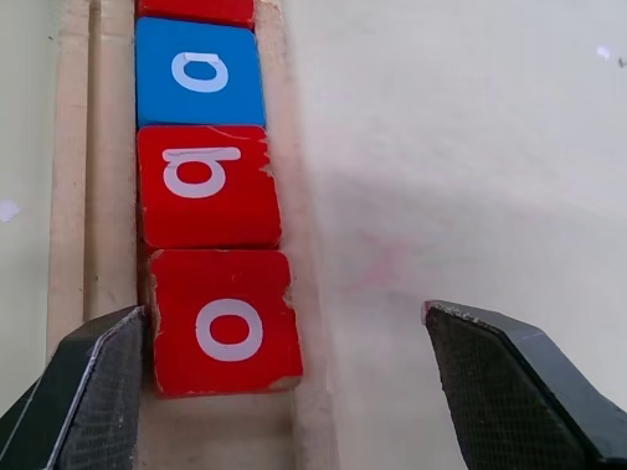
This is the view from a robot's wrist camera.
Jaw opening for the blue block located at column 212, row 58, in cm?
3.2 cm.
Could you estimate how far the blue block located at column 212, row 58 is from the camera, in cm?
12.8 cm.
